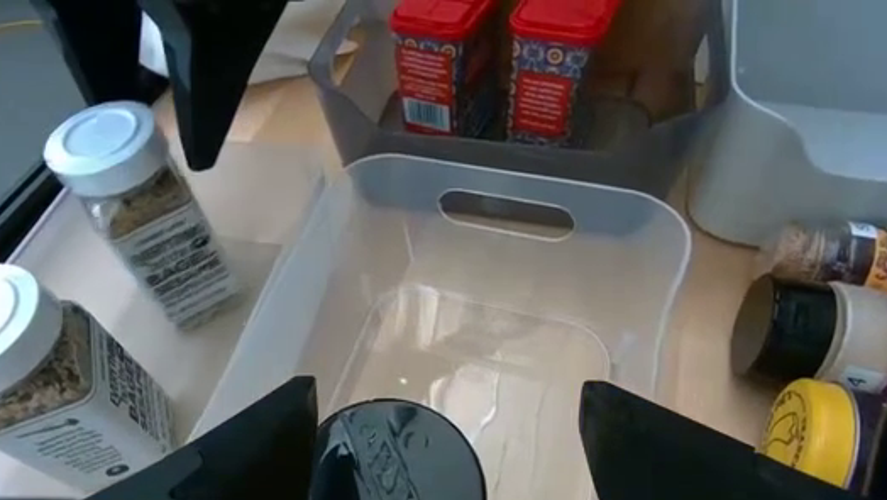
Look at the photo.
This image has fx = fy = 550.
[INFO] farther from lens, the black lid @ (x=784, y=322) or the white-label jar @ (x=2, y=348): black lid
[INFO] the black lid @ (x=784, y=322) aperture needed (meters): 0.039
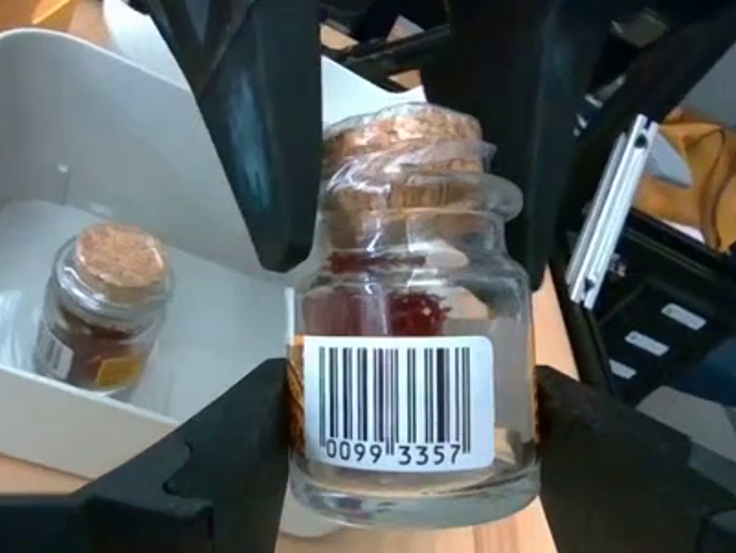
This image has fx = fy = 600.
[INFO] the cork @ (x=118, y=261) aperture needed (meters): 0.027
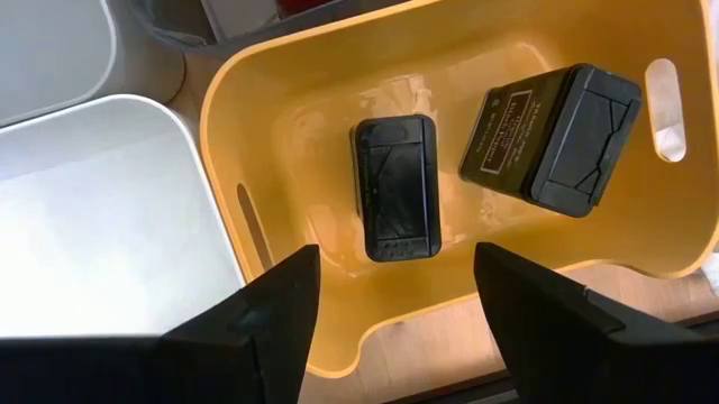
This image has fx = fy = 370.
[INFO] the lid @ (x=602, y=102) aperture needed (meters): 0.029
